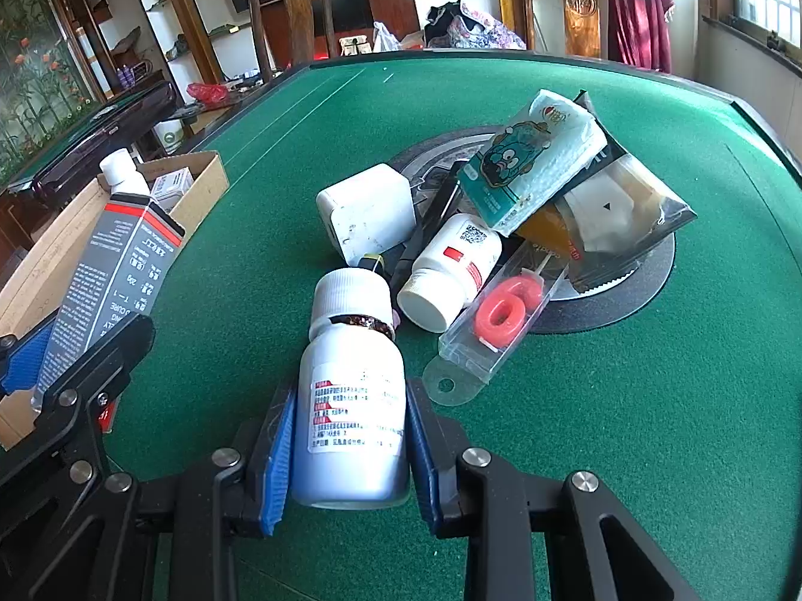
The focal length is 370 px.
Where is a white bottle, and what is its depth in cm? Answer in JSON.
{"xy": [349, 462], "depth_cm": 8.5}
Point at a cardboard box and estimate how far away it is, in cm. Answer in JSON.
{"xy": [33, 292], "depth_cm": 29.1}
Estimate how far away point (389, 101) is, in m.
0.41
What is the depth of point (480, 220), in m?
0.17
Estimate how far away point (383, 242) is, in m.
0.22
